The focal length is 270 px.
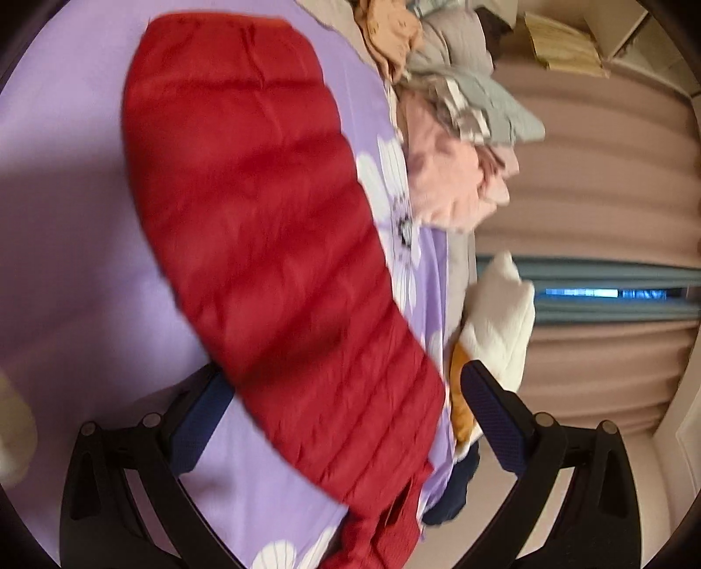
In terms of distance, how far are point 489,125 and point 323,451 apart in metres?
0.43

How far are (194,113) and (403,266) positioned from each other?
295mm

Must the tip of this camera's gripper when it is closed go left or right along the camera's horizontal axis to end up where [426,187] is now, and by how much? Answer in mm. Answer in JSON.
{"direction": "right", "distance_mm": 97}

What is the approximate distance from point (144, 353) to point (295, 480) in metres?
0.14

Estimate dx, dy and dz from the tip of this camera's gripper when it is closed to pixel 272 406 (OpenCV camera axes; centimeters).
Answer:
(-3.9, 2.5, -0.8)

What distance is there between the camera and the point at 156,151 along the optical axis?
71 mm

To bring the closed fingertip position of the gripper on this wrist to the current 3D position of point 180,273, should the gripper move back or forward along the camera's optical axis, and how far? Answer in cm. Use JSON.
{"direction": "back", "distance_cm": 4.2}

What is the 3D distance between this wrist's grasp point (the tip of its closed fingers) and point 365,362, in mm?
67

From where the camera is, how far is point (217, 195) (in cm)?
9.9

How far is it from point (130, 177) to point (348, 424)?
0.19 meters

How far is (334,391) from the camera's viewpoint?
161 mm

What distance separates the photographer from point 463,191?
32.1 centimetres

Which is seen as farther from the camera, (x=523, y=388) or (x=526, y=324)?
(x=523, y=388)

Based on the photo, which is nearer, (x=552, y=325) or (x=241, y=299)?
(x=241, y=299)

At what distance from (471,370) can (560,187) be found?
1223mm

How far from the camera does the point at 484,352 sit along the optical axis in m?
0.50

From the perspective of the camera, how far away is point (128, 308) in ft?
0.23

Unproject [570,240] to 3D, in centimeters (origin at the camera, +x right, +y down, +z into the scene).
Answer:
(96.1, -20.8, 88.9)

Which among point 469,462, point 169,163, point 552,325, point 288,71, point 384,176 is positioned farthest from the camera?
point 552,325

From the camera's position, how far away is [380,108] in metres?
0.29

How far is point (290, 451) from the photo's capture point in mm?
135

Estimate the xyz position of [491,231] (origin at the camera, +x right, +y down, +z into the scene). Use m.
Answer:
(0.618, -0.248, 1.070)

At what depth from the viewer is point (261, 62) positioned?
0.11 meters

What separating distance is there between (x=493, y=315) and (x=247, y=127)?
21.41 inches

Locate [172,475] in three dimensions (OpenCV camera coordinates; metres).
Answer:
(-0.044, 0.047, 0.044)

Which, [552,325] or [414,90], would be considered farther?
[552,325]

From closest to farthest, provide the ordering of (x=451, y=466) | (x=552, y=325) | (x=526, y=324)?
1. (x=526, y=324)
2. (x=451, y=466)
3. (x=552, y=325)
